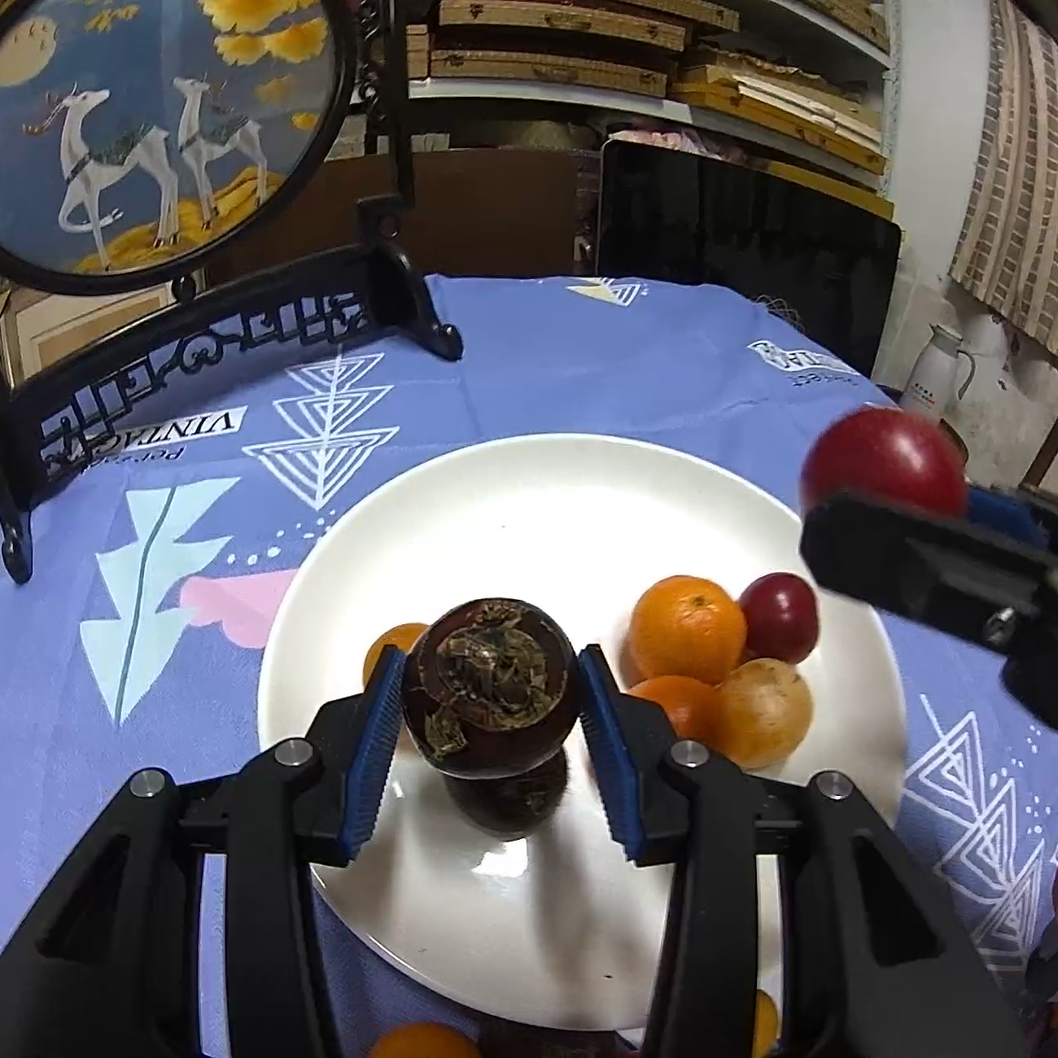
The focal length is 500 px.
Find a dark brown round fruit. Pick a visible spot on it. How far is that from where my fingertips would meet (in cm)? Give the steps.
Where the fingertips would meet: pixel (488, 665), depth ≈ 13.1 cm
Dark brown round fruit: pixel (489, 688), depth ≈ 10.0 cm
Forward = object depth - fingertip depth = 10.0 - 13.1 = -3.1 cm
Right of the fingertips ≈ 0.0 cm
Down from the fingertips ≈ -0.3 cm
Distance = sqrt(forward^2 + right^2 + down^2) = sqrt((-3.1)^2 + 0.0^2 + (-0.3)^2) = 3.1 cm
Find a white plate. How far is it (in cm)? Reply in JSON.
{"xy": [539, 931], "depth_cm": 12.1}
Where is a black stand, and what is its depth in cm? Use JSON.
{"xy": [313, 306], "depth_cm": 36.2}
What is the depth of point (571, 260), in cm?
101.2
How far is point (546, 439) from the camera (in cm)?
25.1
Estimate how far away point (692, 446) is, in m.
0.310
